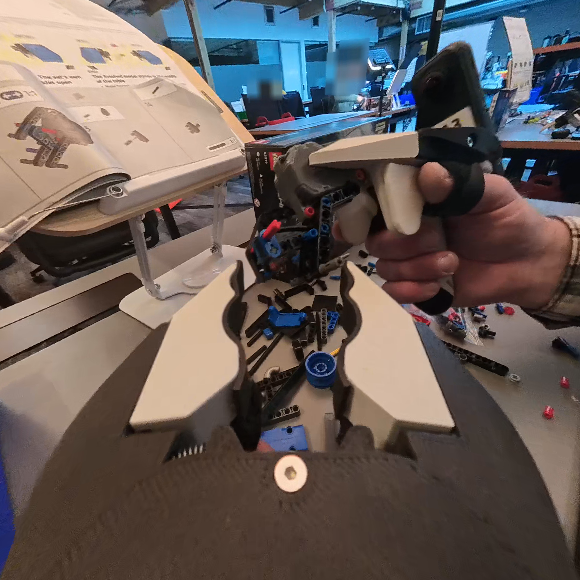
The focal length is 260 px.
Question: Compute the depth of the blue wheel hub at (320, 368) in camera coordinates. (in inches)
Answer: The camera is 10.5 inches from the blue wheel hub at (320, 368).

Question: Camera-to-open instruction booklet at (81, 113) range (inches)?
Answer: Roughly 10.9 inches.

Question: Guess how far the grey table at (529, 418) is from the lens. (in inches)
Answer: Looks like 8.4 inches.

Question: What's the camera depth reading for the white stand at (183, 283) (inches)?
Answer: About 16.8 inches.

Question: Guess how far the point at (175, 193) is from the lens. (in inches)
Answer: The depth is 12.3 inches.

